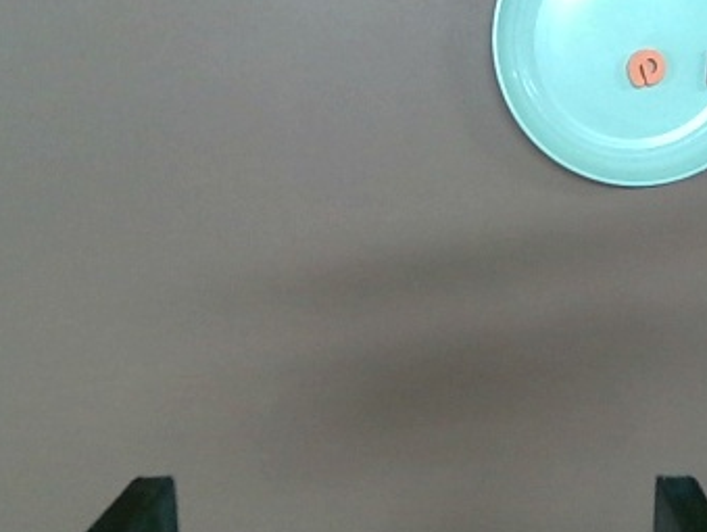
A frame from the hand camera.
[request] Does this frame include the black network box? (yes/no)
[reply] no
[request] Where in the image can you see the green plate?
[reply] (555, 86)
